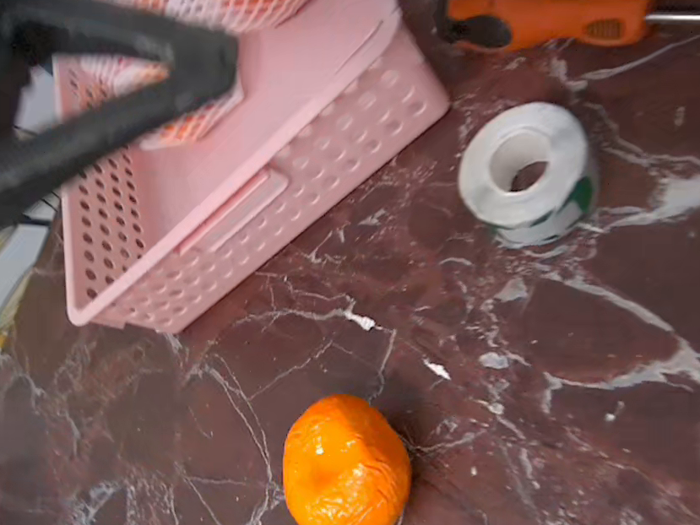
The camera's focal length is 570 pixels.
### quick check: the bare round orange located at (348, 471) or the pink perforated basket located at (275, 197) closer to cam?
the bare round orange

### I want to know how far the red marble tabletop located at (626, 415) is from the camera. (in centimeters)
23.7 cm

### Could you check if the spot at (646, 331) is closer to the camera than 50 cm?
yes

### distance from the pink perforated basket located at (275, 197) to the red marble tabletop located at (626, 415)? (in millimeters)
192 mm

